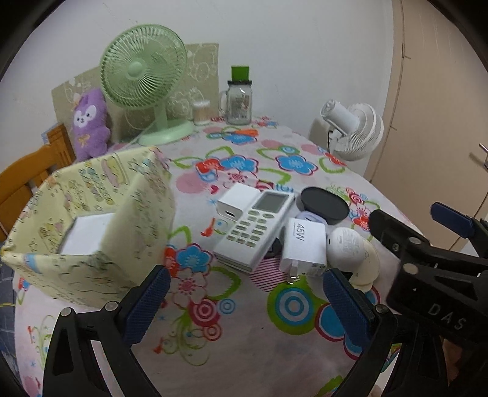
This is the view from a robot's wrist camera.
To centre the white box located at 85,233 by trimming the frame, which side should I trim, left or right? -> Right.
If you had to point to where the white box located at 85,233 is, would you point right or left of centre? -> Left.
